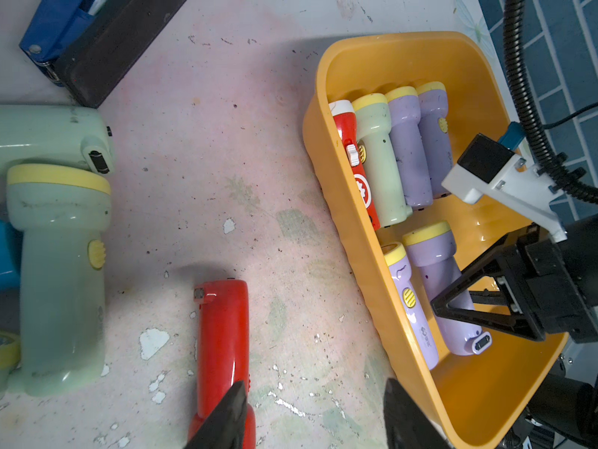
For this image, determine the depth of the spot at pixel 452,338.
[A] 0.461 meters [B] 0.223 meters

B

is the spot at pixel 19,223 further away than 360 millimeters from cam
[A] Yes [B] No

B

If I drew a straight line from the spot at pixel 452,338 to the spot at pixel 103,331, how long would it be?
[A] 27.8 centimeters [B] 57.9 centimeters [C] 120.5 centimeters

A

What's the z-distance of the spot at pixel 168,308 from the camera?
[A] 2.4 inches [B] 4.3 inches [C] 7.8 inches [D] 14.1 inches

C

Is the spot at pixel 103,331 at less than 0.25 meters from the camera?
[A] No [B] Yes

B

